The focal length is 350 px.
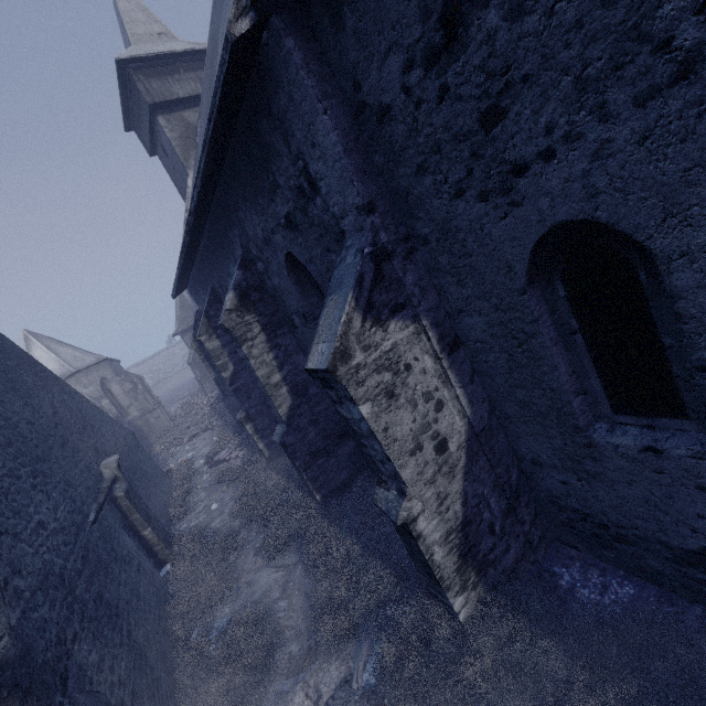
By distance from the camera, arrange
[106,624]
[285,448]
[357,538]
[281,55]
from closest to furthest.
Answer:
[281,55]
[106,624]
[357,538]
[285,448]

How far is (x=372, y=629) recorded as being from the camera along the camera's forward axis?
4.86 meters

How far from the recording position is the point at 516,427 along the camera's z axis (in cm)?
435

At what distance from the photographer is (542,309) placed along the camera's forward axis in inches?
132

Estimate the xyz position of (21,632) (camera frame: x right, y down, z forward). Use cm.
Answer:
(-326, 275, 347)

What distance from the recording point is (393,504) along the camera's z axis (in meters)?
4.02

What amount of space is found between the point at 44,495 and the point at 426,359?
6.61 metres

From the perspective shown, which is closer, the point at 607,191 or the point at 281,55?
the point at 607,191

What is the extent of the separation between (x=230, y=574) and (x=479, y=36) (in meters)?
9.28

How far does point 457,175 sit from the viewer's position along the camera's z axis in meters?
3.16

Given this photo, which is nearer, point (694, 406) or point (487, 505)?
point (694, 406)

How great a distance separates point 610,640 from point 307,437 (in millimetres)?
5765

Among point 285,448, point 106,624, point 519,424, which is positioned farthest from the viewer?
point 285,448

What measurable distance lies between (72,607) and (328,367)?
467 centimetres

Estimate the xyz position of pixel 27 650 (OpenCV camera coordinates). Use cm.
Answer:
(-313, 285, 338)

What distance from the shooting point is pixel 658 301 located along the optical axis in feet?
8.79

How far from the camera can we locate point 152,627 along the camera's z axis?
20.8ft

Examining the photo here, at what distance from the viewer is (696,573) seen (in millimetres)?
3479

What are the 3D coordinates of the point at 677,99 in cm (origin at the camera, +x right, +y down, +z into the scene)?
(178, -138, 193)

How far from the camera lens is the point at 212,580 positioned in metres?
7.62

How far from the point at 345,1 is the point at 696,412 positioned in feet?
15.0

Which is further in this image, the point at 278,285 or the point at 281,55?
the point at 278,285

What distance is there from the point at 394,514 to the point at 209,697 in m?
4.11
